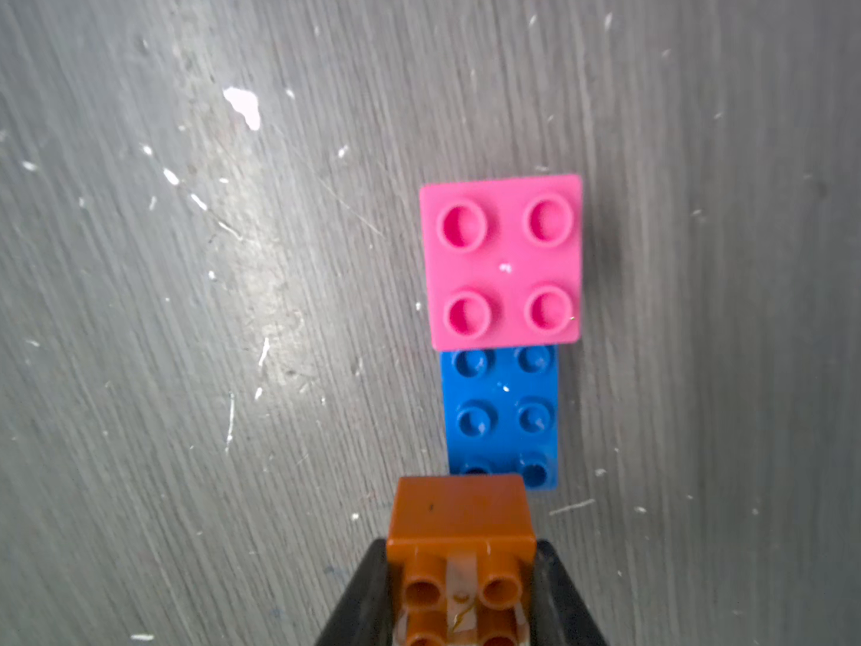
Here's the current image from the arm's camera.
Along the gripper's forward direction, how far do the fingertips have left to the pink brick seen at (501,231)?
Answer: 1.5 centimetres
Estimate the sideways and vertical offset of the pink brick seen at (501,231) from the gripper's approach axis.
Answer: right by 0.4 centimetres, up by 7.0 centimetres
